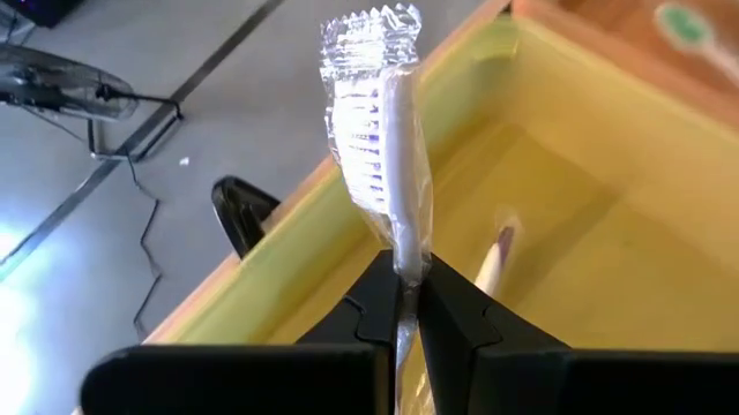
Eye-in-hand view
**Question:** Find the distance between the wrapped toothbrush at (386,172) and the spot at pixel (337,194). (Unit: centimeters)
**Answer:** 10.1 centimeters.

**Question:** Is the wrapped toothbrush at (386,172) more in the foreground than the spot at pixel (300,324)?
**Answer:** Yep.

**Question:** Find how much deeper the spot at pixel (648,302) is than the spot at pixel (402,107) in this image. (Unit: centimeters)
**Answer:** 8.1 centimeters.

